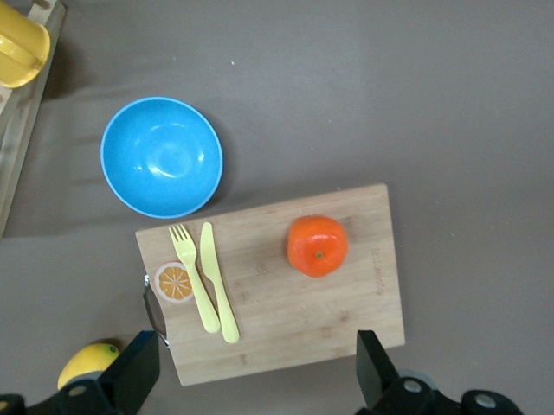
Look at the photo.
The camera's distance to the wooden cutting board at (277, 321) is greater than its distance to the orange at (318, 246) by 78 mm.
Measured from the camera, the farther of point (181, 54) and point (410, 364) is point (410, 364).
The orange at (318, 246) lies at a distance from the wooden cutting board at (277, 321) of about 144 mm.
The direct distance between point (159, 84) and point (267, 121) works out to 139 mm.
